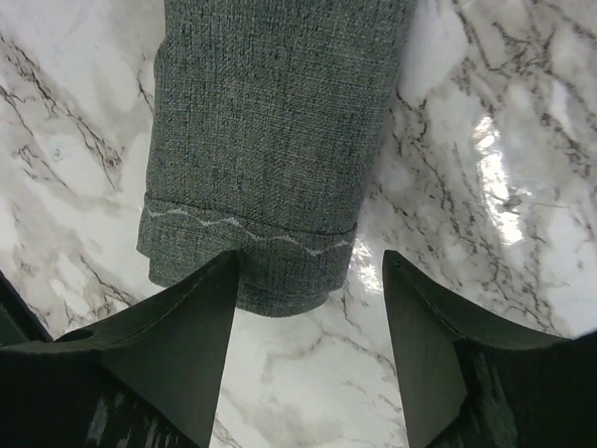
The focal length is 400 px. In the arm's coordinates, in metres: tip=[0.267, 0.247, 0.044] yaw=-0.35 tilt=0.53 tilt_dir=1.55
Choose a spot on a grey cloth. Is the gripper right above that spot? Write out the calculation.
Grey cloth: at (276, 64)
Spot straight below the gripper: (309, 258)
Offset right in the picture ~ -0.008 m
Offset up in the picture ~ 0.069 m
Picture right, in the arm's axes = (cos(yaw), sin(yaw)) = (cos(-0.35), sin(-0.35)) = (0.939, -0.343)
Picture up, in the arm's axes = (-sin(yaw), cos(yaw)) = (0.343, 0.939)
Move = offset right * picture right + offset up * picture up = -0.008 * (0.939, -0.343) + 0.069 * (0.343, 0.939) = (0.016, 0.068) m
Goal = tip + move = (0.267, 0.247) + (0.016, 0.068) = (0.283, 0.315) m
Length of the move = sqrt(0.016**2 + 0.068**2) = 0.070 m
Lined up (within 0.02 m)? 0.070 >= 0.02, so no
